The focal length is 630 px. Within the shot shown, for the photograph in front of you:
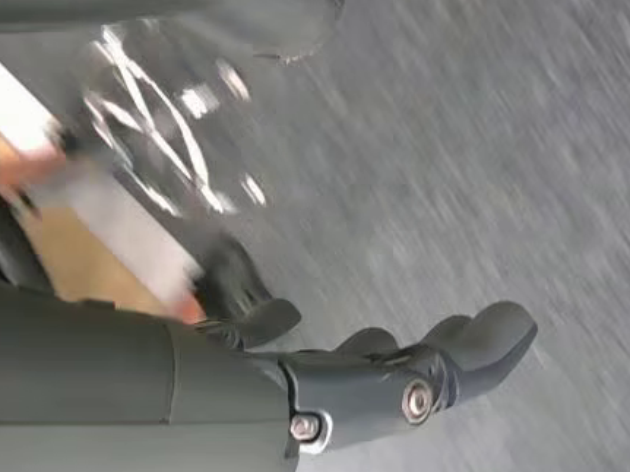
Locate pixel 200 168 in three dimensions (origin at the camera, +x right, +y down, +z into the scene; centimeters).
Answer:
(-28.0, -16.6, 159.3)

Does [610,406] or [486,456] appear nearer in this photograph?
[610,406]

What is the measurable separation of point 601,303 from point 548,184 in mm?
229

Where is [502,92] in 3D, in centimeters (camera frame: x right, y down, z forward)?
(27.1, -20.7, 90.3)

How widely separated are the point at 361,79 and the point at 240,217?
25.25 inches

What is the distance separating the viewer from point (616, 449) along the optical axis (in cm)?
118.1

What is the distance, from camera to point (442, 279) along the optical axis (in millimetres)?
1238

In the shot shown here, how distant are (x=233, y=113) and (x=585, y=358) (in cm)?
86.2

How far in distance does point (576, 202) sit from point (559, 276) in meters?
0.16

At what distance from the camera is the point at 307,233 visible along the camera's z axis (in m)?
1.46

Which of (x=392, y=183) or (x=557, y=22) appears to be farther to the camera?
(x=392, y=183)

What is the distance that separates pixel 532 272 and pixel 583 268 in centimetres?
9.8

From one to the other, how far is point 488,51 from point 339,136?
1.226 ft

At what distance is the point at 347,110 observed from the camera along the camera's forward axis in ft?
3.73

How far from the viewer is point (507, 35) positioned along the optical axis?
2.771 ft

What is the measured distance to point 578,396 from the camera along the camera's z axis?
1170mm

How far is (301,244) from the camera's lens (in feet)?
4.94

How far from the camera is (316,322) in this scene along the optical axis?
66.49 inches

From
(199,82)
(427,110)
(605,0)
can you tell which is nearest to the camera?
(605,0)

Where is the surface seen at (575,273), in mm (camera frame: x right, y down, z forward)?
(427, 62, 1003)

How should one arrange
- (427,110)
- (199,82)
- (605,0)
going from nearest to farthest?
(605,0) < (427,110) < (199,82)

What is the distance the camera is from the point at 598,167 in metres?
0.87
